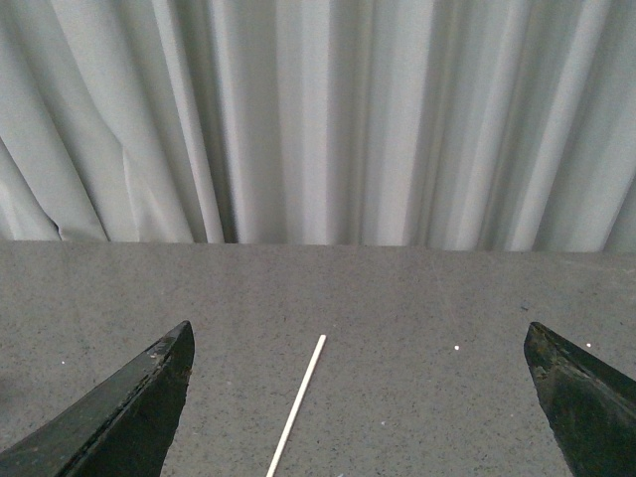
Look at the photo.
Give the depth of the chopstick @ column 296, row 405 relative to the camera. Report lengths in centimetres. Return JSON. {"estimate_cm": 40.8}
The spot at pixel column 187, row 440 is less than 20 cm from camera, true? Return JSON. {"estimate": false}
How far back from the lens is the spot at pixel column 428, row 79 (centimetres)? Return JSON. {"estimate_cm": 54.9}
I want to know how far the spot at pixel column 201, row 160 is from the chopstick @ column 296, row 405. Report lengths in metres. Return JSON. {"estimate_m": 0.399}
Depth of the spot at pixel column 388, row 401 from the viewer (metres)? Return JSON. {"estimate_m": 0.413}
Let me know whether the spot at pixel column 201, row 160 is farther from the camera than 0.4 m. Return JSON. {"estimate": true}
